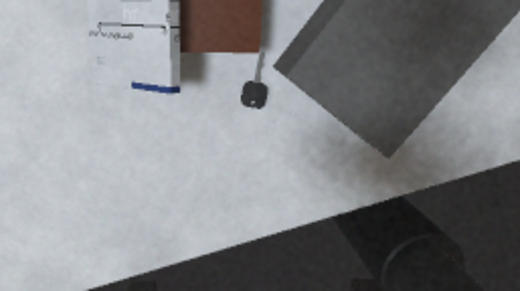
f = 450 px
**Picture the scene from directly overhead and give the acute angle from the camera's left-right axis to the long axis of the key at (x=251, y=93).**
about 78 degrees

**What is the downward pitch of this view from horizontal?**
about 72 degrees

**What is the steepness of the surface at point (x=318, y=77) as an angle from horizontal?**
about 0 degrees

